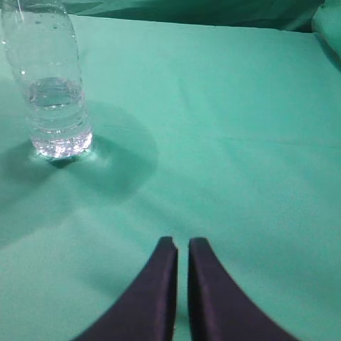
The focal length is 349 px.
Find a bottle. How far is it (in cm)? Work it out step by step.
Pixel: (48, 84)
Endpoints: (17, 82), (80, 71)
Apparent span = √((80 − 17)² + (82 − 71)²) = 64 px
Real span ≈ 5.3 cm
Distance from the camera = focal length × real span / apparent span = 349 × 5.3 / 64 = 28.9 cm
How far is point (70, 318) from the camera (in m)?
0.227
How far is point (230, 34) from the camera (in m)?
0.611
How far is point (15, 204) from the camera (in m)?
0.300
